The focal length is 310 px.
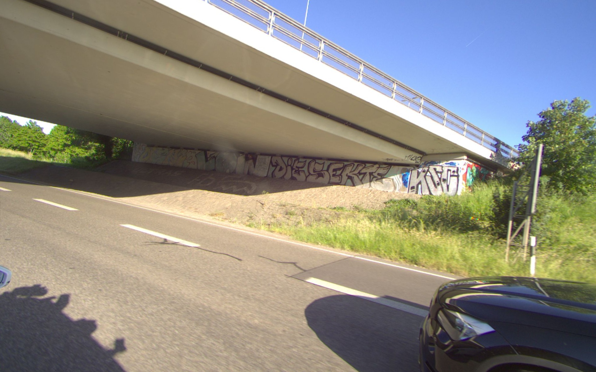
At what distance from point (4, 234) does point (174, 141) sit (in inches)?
885

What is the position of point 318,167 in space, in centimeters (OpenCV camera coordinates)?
(147, -200, 2354)

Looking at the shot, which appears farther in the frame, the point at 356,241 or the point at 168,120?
the point at 168,120

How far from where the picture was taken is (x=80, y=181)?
25773 mm

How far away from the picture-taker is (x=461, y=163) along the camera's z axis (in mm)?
18685

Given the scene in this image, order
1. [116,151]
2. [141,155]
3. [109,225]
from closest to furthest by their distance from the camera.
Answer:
[109,225]
[141,155]
[116,151]

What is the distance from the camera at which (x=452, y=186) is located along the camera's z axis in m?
18.9

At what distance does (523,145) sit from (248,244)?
58.8 ft

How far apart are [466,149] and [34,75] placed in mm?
22031

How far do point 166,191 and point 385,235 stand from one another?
1619 cm

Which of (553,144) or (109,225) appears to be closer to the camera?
(109,225)

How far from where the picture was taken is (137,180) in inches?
951

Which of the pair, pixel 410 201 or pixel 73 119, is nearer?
pixel 410 201

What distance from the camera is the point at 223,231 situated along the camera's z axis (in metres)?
9.99

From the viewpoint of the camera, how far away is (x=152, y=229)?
8.63m

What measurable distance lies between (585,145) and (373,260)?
14.5m

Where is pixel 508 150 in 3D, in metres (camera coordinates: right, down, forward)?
(14.46, -2.94, 21.19)

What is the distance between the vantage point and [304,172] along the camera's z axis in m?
24.1

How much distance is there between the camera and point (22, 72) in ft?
44.1

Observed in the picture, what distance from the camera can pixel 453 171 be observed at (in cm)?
1888

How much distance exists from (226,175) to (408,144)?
605 inches

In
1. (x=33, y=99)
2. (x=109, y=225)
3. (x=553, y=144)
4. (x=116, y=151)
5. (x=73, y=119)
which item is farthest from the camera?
(x=116, y=151)

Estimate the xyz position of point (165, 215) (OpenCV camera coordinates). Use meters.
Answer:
(-5.40, 0.82, 12.39)
